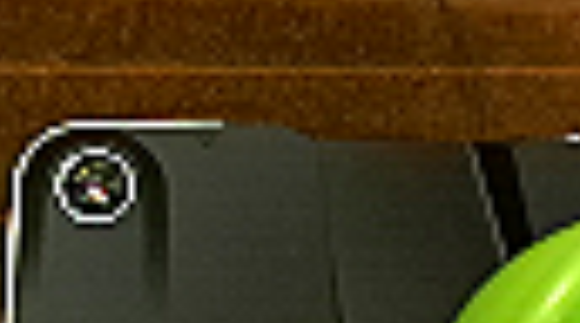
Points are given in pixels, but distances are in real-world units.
For the log: distance between pixel (306, 84) and pixel (192, 16)?

17.4 centimeters

For the log: distance between pixel (198, 164) and pixel (408, 50)?

51.0 centimeters

For the log: distance between pixel (549, 178) and pixel (124, 306)?

41.1 centimeters

Tell me how far into the scene pixel (225, 16) sits, measured from the camera.

83.2 centimeters

Going by depth from the camera, is pixel (198, 164) the nearer one relative to pixel (549, 178)?

yes

In terms of depth, which comes first from the camera: pixel (306, 84) or pixel (124, 306)?

pixel (124, 306)

